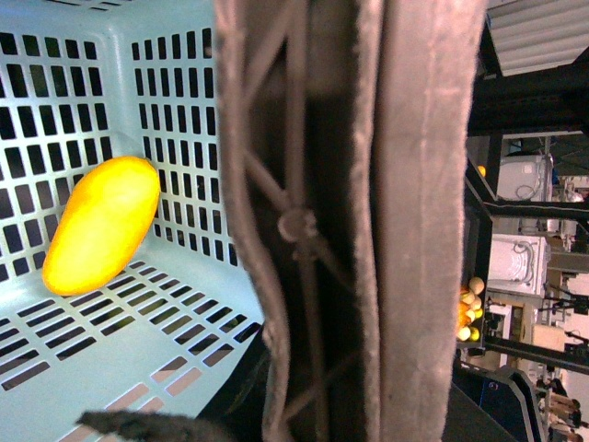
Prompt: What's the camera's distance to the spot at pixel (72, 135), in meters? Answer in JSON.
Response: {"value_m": 0.278}

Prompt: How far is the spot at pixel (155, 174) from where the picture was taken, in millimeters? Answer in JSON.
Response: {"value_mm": 304}

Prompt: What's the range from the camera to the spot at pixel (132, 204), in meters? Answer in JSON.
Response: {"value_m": 0.277}

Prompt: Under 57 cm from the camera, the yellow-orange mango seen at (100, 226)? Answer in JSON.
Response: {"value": true}

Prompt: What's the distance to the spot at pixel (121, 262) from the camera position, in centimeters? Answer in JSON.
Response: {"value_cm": 28.9}

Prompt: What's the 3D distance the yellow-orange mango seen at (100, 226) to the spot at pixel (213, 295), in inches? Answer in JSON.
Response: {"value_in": 3.9}

